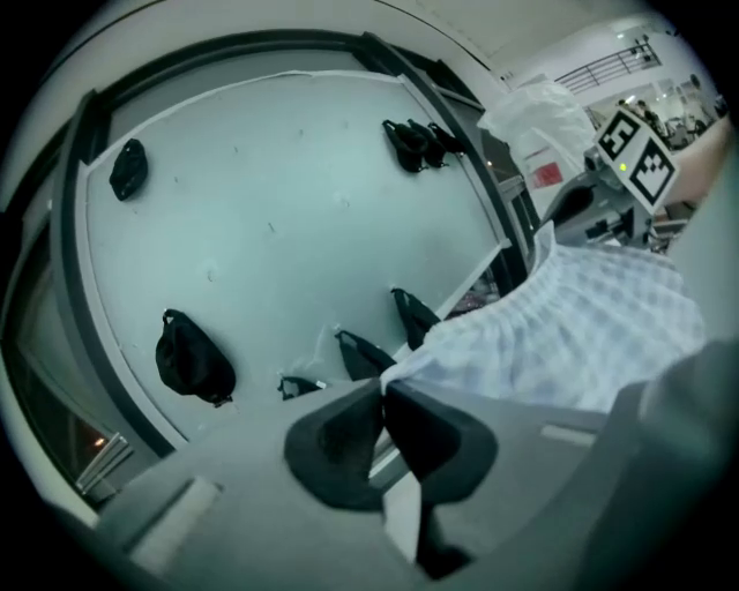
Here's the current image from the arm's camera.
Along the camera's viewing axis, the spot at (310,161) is 427 mm out.
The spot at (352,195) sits 487 mm from the camera.
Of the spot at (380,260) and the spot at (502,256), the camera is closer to the spot at (380,260).
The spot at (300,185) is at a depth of 416 mm.
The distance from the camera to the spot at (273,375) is 372 mm.
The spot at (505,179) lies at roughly 1051 mm from the camera.
